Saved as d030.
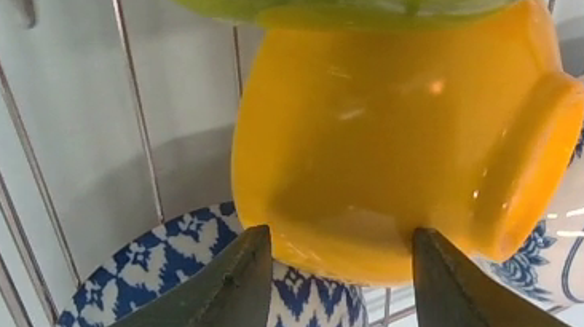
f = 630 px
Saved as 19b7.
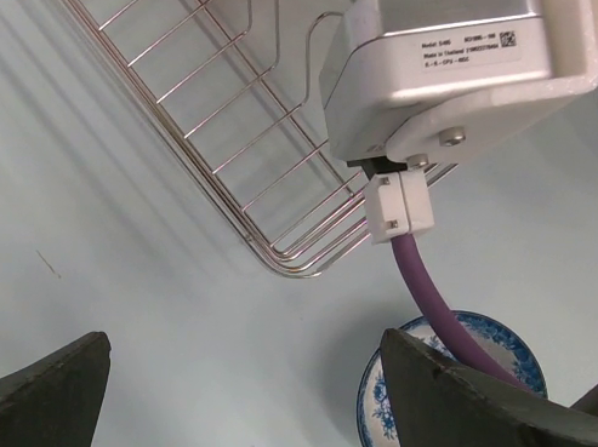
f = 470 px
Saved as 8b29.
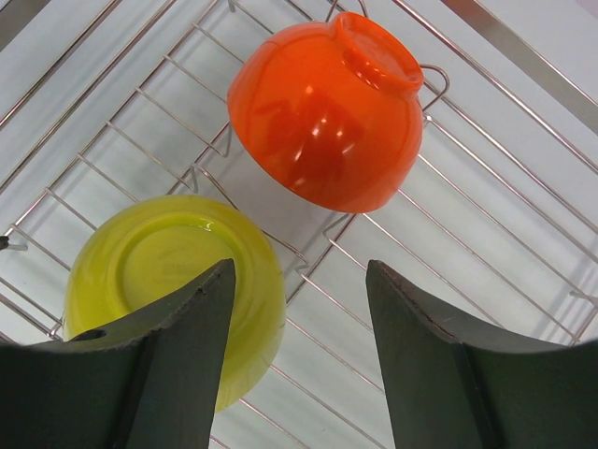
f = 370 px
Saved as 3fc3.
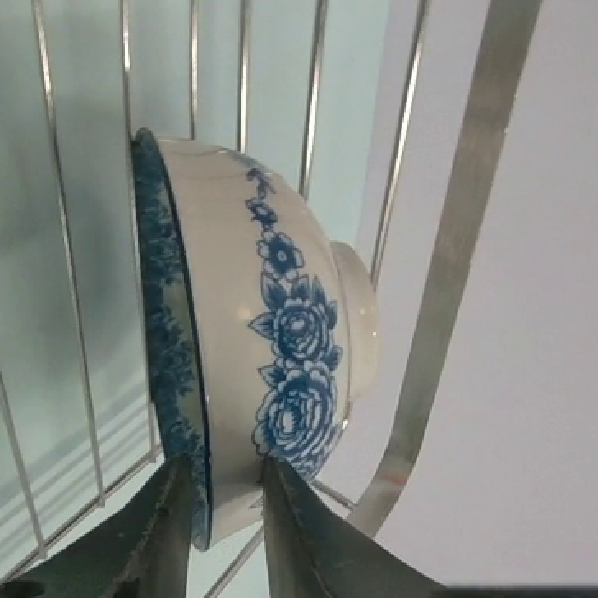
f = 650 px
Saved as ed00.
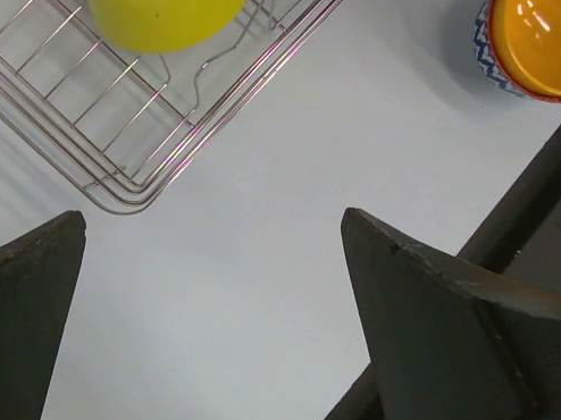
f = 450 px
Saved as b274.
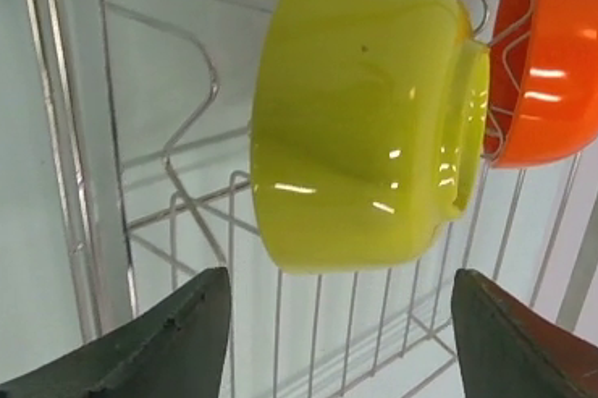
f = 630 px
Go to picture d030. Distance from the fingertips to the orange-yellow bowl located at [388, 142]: 25 millimeters.
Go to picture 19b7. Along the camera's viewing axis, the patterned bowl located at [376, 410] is 311 millimeters out.
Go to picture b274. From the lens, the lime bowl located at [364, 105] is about 168 millimeters away.
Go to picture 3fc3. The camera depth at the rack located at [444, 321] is 238 millimeters.
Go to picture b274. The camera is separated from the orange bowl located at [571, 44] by 251 millimeters.
